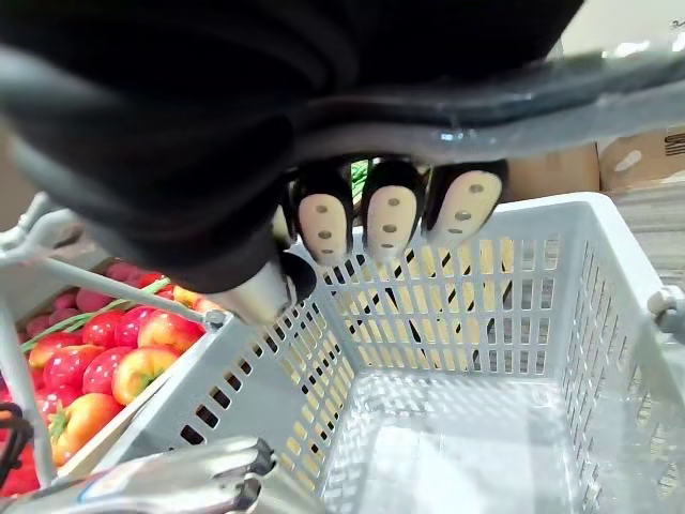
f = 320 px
pixel 402,290 depth (from camera) ... 31.7 centimetres.
pixel 221,393 depth ... 23.5 centimetres.
pixel 554,343 depth estimate ... 28.5 centimetres.
range pixel 554,343 to pixel 488,171 ... 28.2 centimetres.
farther one between pixel 456,242 and pixel 488,171 ... Pixel 456,242.
